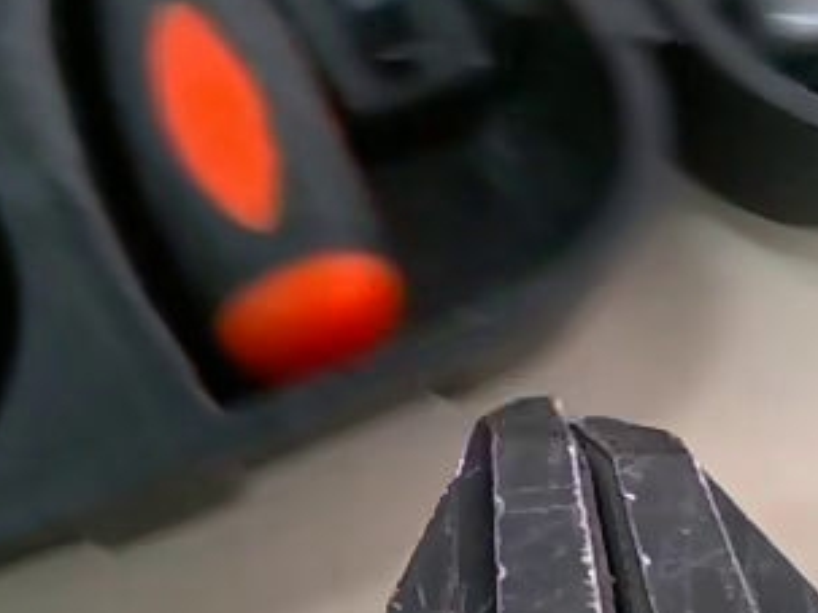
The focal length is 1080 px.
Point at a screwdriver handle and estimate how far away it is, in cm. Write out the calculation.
Pixel: (249, 184)
Edge pixels: (111, 110), (285, 29)
Span in the image = √((285 - 111)² + (110 - 29)²) = 192 px
Real span ≈ 2.4 cm
Depth = focal length × real span / span in the image = 1080 × 2.4 / 192 = 13.5 cm
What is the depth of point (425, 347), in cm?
11.7
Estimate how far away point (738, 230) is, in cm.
15.0
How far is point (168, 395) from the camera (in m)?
0.115
